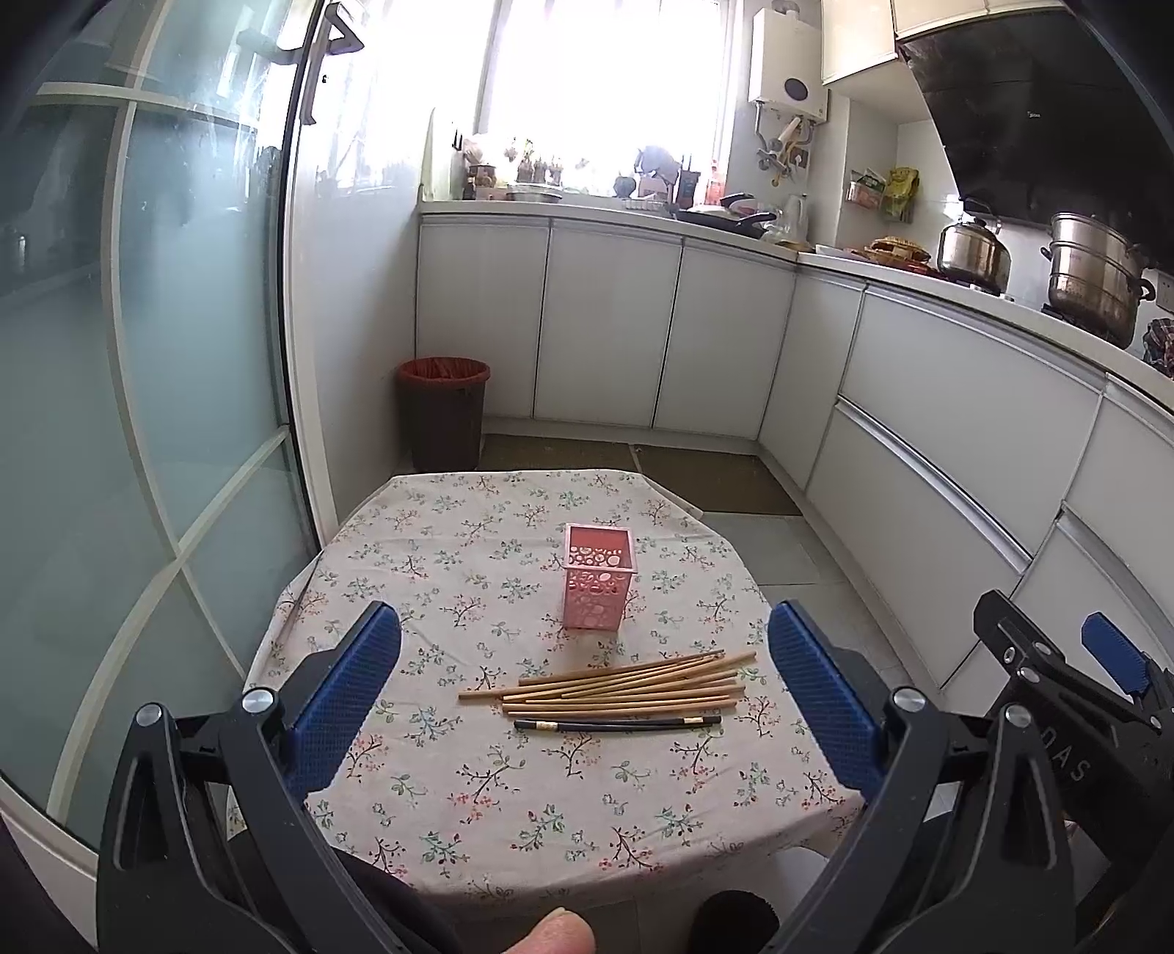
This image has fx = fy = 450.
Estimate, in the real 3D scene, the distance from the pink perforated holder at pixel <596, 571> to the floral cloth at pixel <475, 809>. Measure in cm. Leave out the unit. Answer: 26.9
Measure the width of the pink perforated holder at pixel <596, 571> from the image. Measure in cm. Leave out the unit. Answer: 6.9
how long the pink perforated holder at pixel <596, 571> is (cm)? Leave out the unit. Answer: 12.2
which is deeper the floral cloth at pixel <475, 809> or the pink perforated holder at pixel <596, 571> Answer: pink perforated holder
